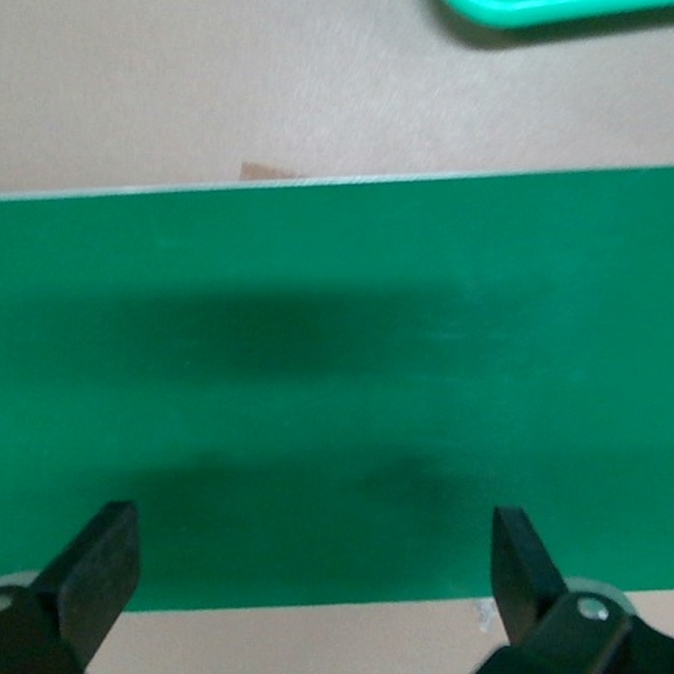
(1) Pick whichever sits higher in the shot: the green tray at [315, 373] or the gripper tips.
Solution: The green tray at [315, 373] is higher in the shot.
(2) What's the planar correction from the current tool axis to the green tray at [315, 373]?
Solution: Shift 0.3 centimetres to the left and 3.2 centimetres up.
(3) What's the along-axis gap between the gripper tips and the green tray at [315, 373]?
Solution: 3.9 centimetres.
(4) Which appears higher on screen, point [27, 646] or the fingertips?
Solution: The fingertips are higher in the picture.
